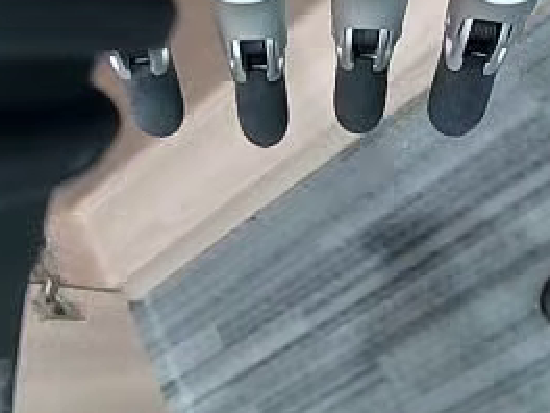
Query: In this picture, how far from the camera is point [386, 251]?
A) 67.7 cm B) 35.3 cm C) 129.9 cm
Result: A)
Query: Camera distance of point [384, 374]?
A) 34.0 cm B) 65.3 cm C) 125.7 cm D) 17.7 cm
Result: B)
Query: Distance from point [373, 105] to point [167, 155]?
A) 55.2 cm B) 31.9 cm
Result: A)
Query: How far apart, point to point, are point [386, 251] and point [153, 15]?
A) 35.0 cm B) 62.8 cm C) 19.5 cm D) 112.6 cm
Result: B)
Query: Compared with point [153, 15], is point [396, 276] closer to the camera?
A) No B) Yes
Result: A)
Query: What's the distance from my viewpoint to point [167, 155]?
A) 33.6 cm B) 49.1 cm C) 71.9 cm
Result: C)
